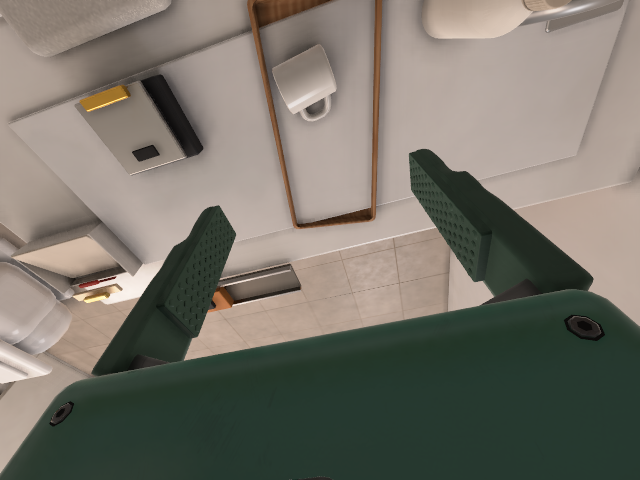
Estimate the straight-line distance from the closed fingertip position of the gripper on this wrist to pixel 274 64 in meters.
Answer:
0.351

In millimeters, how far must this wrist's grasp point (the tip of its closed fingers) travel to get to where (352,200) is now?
405

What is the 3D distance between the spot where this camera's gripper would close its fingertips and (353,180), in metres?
0.385

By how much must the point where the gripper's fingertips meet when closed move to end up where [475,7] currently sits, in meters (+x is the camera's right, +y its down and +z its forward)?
(0.153, -0.201, 0.105)

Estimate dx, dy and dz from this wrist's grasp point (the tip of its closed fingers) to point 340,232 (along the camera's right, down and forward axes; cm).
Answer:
(5.1, 0.6, 45.5)

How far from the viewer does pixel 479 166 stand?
0.502 metres

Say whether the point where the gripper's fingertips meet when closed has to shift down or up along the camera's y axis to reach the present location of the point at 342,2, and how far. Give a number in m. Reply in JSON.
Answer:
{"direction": "up", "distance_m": 0.298}

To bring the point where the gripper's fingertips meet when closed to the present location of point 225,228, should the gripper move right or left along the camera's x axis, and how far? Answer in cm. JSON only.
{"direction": "left", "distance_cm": 5.0}

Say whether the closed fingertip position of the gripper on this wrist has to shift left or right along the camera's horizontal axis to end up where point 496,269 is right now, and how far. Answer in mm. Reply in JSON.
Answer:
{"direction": "right", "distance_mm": 56}

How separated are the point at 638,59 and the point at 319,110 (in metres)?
0.510

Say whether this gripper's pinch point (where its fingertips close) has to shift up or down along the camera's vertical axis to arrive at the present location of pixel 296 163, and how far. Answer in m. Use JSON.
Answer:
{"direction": "up", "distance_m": 0.120}

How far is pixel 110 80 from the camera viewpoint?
1.321ft

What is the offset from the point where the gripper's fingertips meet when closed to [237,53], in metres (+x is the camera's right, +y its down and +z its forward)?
(-0.118, -0.251, 0.236)

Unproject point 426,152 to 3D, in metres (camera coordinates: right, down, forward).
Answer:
(0.051, -0.042, 0.124)

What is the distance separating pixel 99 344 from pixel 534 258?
3168 millimetres

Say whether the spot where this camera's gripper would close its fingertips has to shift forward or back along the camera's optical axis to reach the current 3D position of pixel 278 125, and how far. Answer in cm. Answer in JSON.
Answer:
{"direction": "forward", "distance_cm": 29.9}

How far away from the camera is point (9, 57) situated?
381 millimetres

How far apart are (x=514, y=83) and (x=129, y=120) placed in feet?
1.988

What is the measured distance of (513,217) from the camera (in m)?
0.076

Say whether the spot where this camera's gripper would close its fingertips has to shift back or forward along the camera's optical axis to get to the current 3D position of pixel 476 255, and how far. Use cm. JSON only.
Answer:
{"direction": "back", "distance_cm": 6.3}
